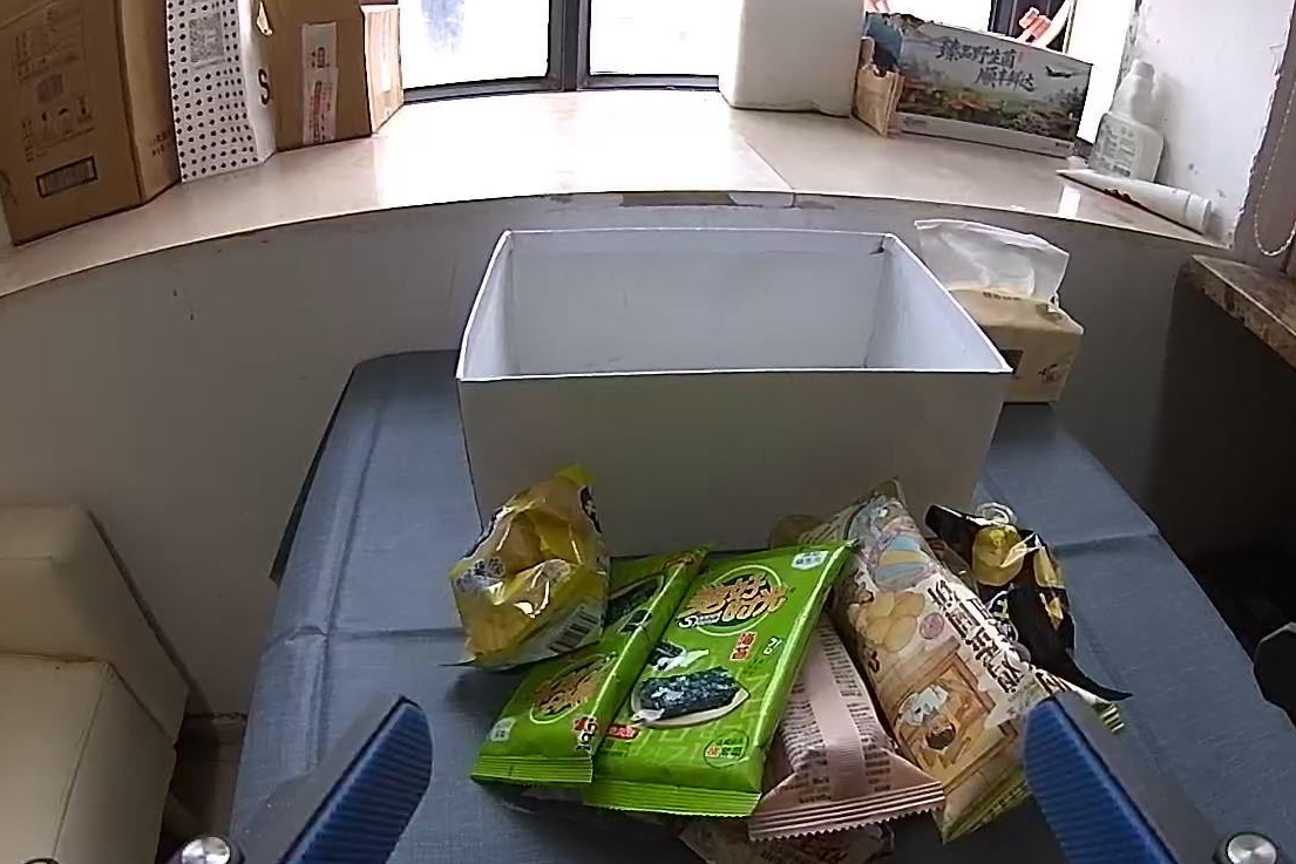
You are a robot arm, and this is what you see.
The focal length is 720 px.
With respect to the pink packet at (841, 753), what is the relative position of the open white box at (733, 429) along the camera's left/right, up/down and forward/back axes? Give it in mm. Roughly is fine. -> Left by 38 millimetres, up by 123 millimetres, forward by 121 millimetres
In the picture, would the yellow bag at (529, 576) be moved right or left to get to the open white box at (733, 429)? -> Right
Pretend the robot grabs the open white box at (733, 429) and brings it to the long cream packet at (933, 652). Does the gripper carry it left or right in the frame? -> Right
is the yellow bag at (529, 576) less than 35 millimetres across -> No
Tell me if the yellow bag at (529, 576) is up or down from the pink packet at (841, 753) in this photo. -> Up
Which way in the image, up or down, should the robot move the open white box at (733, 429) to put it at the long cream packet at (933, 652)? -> Down
